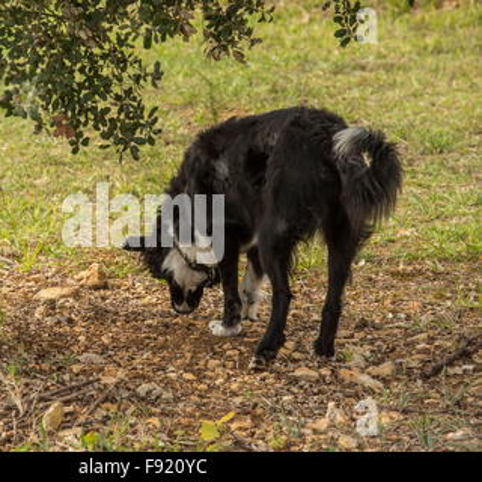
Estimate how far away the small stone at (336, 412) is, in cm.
843.0
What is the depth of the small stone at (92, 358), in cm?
1018.7
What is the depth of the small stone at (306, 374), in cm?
978.1
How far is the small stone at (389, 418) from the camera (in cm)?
837.5
